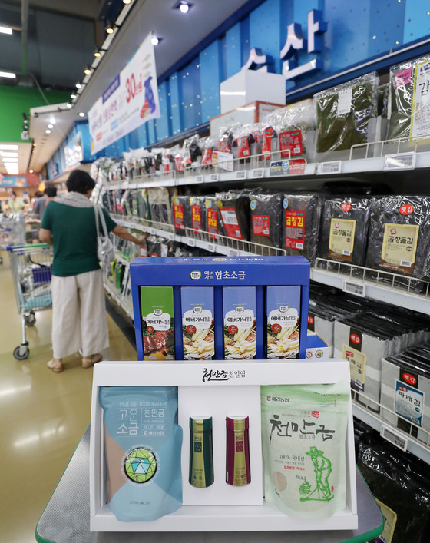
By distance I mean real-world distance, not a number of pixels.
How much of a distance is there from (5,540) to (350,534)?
5.82 ft

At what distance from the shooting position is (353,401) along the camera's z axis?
1447mm

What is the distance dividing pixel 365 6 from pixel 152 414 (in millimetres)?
2597

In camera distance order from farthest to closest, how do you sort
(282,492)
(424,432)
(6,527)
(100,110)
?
(100,110)
(6,527)
(424,432)
(282,492)

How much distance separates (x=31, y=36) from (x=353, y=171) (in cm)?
1014

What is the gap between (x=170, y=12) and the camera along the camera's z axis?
3.36m

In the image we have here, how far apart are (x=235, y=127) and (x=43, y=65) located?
36.3 ft

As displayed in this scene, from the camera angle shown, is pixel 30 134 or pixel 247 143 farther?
pixel 30 134

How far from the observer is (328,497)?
2.36ft

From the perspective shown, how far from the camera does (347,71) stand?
209 centimetres

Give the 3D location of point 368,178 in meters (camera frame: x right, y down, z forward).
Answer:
(0.80, -0.48, 1.78)

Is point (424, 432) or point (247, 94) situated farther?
point (247, 94)

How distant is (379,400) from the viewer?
52.6 inches

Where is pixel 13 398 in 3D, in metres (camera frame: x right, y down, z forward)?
(-1.66, 1.05, 2.83)

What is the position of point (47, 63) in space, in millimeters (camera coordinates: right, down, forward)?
(-4916, -6097, 10047)

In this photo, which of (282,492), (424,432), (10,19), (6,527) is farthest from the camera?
(10,19)

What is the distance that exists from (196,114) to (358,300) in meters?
3.40

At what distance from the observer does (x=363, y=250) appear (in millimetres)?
1312

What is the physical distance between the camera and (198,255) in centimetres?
282

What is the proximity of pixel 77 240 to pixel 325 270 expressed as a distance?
86.2 inches

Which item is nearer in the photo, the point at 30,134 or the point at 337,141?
the point at 337,141

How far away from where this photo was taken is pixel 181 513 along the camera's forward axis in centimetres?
75

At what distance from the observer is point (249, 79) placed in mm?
2205
